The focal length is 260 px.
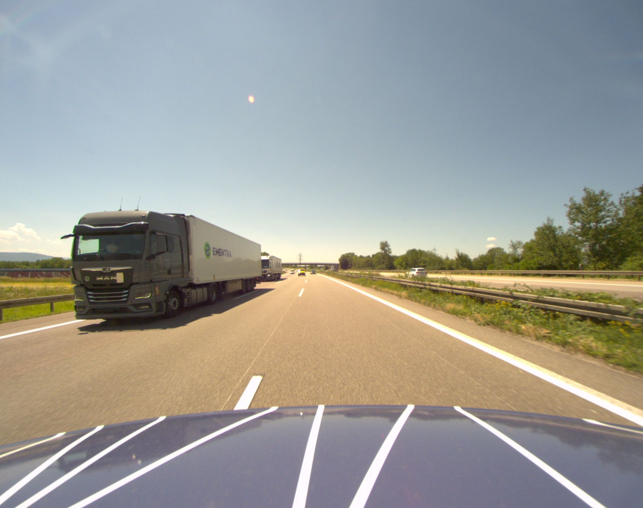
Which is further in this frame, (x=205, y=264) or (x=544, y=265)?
(x=544, y=265)

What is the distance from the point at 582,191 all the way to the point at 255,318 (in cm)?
3594

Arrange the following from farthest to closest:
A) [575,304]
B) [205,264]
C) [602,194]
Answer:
[602,194], [205,264], [575,304]

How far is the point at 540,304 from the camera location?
6.25 metres

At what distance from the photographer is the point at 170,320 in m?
9.27

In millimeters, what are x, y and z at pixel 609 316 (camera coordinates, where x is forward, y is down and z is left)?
(4778, 1162, -5266)

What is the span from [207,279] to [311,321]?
6.38 meters

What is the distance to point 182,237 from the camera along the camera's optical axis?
34.3ft

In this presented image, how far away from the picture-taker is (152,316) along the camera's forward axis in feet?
27.0

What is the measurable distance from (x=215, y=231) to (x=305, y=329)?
8659 millimetres

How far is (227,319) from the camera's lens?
9213mm

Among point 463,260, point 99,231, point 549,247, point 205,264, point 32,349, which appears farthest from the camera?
point 463,260

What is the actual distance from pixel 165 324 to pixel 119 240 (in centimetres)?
304

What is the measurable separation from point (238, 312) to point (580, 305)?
1050 cm

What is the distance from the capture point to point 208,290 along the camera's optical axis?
1255 centimetres

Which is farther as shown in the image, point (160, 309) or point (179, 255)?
point (179, 255)

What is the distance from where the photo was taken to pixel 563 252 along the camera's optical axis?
30.4 metres

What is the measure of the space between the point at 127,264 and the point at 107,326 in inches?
99.4

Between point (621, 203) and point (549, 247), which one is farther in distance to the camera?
point (549, 247)

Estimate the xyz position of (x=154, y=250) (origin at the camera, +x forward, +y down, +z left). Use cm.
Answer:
(907, -11, 572)

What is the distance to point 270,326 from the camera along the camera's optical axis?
782 cm

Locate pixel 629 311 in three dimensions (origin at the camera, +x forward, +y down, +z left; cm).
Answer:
(513, 114, -605)

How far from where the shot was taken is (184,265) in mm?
10227
